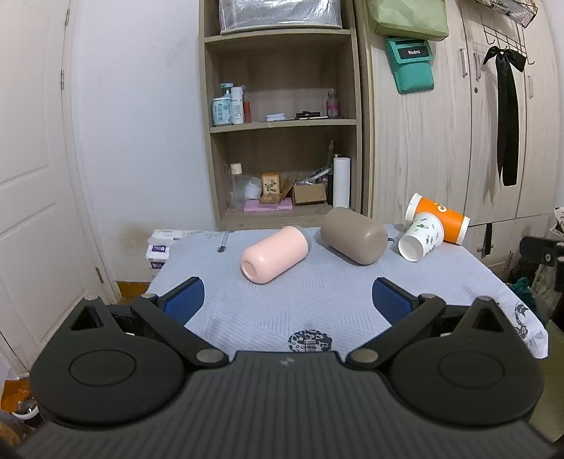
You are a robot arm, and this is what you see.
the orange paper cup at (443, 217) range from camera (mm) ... 464
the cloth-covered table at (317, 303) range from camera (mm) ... 347
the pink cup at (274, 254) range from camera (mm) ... 391
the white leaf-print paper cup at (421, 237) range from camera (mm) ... 407
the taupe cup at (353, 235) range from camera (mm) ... 416
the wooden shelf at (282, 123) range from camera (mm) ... 778
